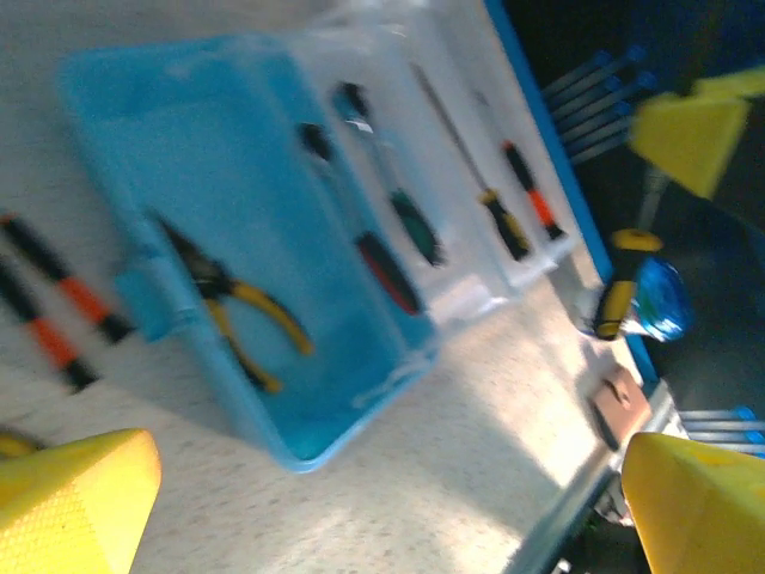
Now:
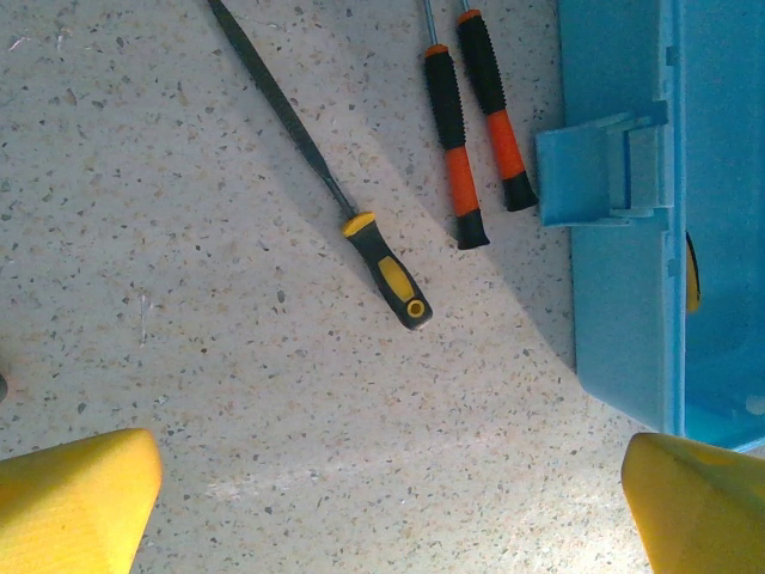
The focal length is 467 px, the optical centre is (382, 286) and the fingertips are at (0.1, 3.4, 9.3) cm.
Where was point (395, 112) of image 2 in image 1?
out of view
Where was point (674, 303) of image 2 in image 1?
[227, 368]
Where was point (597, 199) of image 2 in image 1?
[163, 314]
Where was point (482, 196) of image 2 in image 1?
[85, 343]
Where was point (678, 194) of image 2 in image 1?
[195, 296]
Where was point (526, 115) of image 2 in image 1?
[100, 269]
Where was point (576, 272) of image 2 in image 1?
[200, 365]
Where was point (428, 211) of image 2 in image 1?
[35, 375]
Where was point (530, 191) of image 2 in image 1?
[121, 325]
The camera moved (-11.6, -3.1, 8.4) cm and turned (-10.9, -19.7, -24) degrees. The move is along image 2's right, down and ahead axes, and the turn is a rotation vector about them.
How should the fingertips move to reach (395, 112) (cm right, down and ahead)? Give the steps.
Same point in image 1: out of view, so can't triangulate
Estimated depth: about 21.7 cm
Right of the camera = (x - centre x) * depth / focal length = (395 - 382) * 21.7 / 467 = 0.6 cm
Down from the camera = (y - centre y) * depth / focal length = (112 - 286) * 21.7 / 467 = -8.1 cm
Offset = (right, down, depth) - fingertips = (0.6, -8.1, 21.7) - (0.1, 3.4, 9.3) = (0.5, -11.5, 12.4) cm
Would the fingertips close on that exact spot? no
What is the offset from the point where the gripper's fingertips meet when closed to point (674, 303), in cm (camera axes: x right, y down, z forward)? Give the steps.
Same point in image 1: (227, 368)
Lens distortion: small
Corrected for the turn = (227, 368) rotated by (10.9, 19.7, 24) degrees = (389, 245)
Shift in x = 389 - 674 = -285 px
Pixels from centre = 389 - 382 = 7 px
Depth = (focal length * move right - pixels from centre * move ahead) / shift = (467 * (-11.6) - 7 * 8.4) / (-285) = (-5417.2 - 58.8) / (-285) = -5476 / (-285) = 19.2 cm
Right of the camera: about 12.2 cm
Down from the camera: about 0.7 cm
Offset = (right, down, depth) - fingertips = (12.2, 0.7, 19.2) - (0.1, 3.4, 9.3) = (12.1, -2.7, 9.9) cm
Would the fingertips close on that exact spot? no
